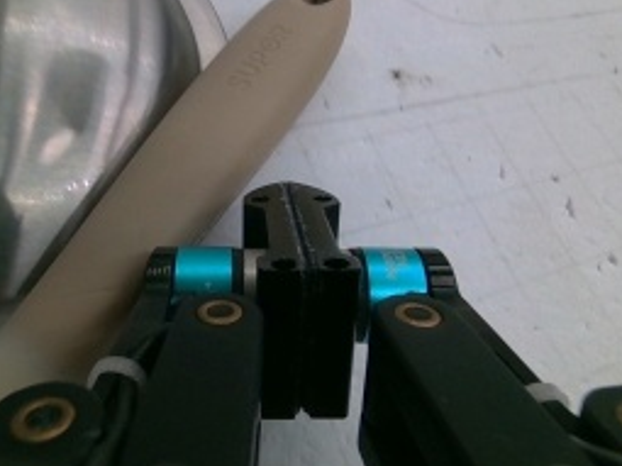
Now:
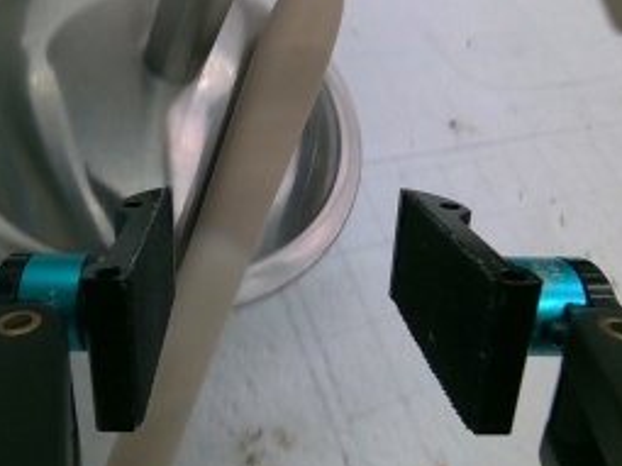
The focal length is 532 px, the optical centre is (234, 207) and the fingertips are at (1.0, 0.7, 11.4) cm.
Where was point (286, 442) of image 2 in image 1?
out of view
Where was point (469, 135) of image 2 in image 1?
[423, 89]
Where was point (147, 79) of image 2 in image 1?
out of view
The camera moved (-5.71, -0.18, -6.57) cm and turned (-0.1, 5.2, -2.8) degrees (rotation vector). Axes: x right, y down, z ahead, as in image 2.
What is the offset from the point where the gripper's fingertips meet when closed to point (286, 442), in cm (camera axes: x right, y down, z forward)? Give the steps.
In image 1: out of view, so can't triangulate
Estimated depth ≈ 14.2 cm
Right of the camera = (x − centre x) × depth ÷ focal length = (286 − 234) × 14.2 ÷ 532 = 1.4 cm
Down from the camera = (y − centre y) × depth ÷ focal length = (442 − 207) × 14.2 ÷ 532 = 6.3 cm
From the fingertips = (right, down, depth) − fingertips = (1.4, 6.3, 14.2) − (1.0, 0.7, 11.4) = (0.4, 5.6, 2.8) cm
Would the fingertips close on that exact spot? no
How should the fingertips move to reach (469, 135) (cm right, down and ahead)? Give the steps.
In image 1: (423, 89)
Lens distortion: small
Without the rotation = (423, 89) rotated by (0.1, -5.2, 2.8) degrees = (376, 99)
Parallax in x = 376 − 469 = -93 px
Pixels from centre = 376 − 234 = 142 px
Depth = (focal length × move right − pixels from centre × move ahead) ÷ parallax = (532 × (-5.71) − 142 × (-6.57)) ÷ (-93) = (-3037.72 − (-932.94)) ÷ (-93) = -2104.78 ÷ (-93) = 22.6 cm
Right of the camera = (x − centre x) × depth ÷ focal length = (469 − 234) × 22.6 ÷ 532 = 10.0 cm
Down from the camera = (y − centre y) × depth ÷ focal length = (135 − 207) × 22.6 ÷ 532 = -3.1 cm
From the fingertips = (right, down, depth) − fingertips = (10.0, -3.1, 22.6) − (1.0, 0.7, 11.4) = (9.0, -3.8, 11.2) cm
Would the fingertips close on that exact spot? no
